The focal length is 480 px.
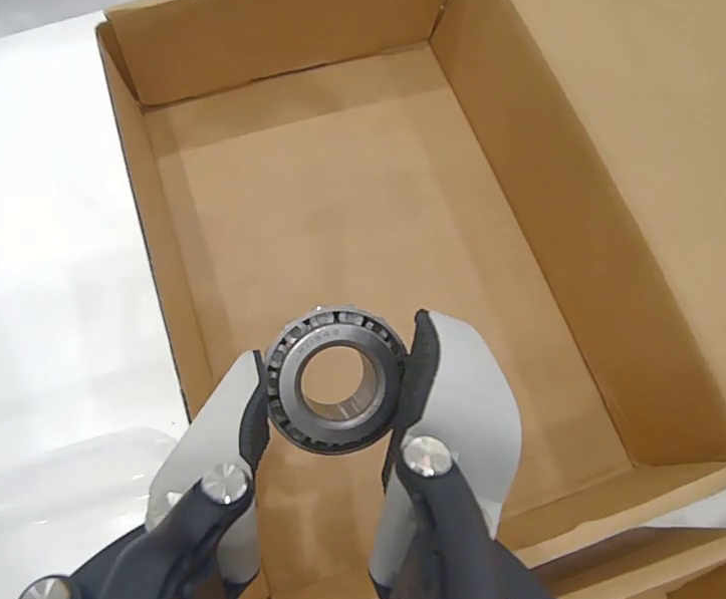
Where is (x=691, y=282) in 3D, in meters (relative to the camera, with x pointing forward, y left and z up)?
(0.220, -0.142, 0.008)

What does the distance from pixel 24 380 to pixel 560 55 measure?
0.331 metres

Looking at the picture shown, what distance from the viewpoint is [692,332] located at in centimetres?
21.3

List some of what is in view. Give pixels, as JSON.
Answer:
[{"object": "steel roller bearing", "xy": [335, 390]}]

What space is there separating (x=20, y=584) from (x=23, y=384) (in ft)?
0.340

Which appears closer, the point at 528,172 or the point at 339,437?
the point at 339,437

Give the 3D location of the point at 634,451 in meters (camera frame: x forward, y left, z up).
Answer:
(0.247, -0.136, -0.076)

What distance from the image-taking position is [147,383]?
24.8 centimetres

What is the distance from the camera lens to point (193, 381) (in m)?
0.203

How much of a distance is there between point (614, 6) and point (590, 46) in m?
0.030

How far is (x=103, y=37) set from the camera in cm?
25.4

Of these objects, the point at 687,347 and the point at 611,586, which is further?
the point at 687,347

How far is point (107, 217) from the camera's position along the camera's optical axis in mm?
281

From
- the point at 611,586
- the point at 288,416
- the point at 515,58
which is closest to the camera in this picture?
the point at 288,416

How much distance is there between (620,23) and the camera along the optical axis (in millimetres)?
265

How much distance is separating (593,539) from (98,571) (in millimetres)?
175

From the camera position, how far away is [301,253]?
27.9 cm

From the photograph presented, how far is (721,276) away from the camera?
221mm
